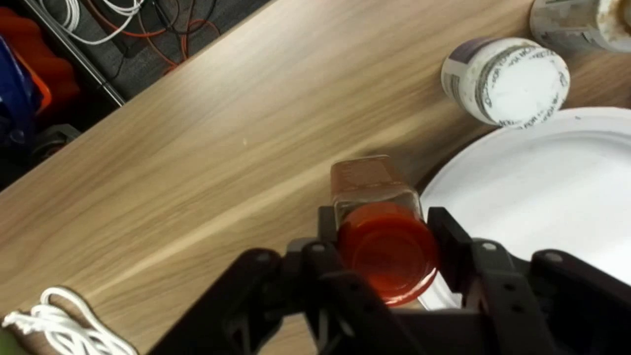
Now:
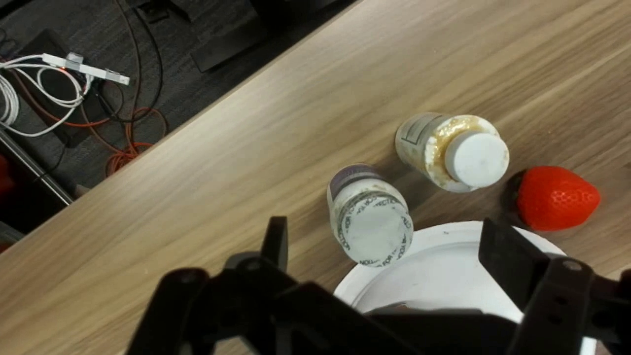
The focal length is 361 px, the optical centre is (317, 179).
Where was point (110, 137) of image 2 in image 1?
[165, 49]
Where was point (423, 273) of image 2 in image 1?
[530, 166]
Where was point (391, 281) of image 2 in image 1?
[493, 172]
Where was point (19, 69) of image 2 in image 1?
out of view
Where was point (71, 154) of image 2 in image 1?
[129, 64]
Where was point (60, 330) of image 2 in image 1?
[163, 193]
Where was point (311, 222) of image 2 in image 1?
[422, 100]
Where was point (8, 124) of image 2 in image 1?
[70, 30]
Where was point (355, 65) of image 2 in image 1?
out of view
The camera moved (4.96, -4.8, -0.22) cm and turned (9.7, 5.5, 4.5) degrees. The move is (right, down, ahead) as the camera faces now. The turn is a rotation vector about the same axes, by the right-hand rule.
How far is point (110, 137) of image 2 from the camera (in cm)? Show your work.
Same point in image 1: (165, 49)
Lens distortion: small
Corrected for the turn = (165, 49) rotated by (-9.7, -5.5, -4.5) degrees = (122, 124)
Disparity in y = 124 - 137 = -13 px
Pixels from centre = 124 - 179 = -55 px
Depth = (focal length * move down - pixels from centre * move ahead) / disparity = (361 * (-4.8) - (-55) * (-0.22)) / (-13) = (-1732.8 - 12.1) / (-13) = -1744.9 / (-13) = 134.2 cm
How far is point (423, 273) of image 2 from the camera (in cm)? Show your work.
Same point in image 1: (530, 166)
Lens distortion: small
Corrected for the turn = (530, 166) rotated by (-9.7, -5.5, -4.5) degrees = (487, 212)
Disparity in x = 487 - 423 = 64 px
Pixels from centre = 487 - 317 = 170 px
Depth = (focal length * move right - pixels from centre * move ahead) / disparity = (361 * 4.96 - 170 * (-0.22)) / 64 = (1790.56 - (-37.4)) / 64 = 1827.96 / 64 = 28.6 cm
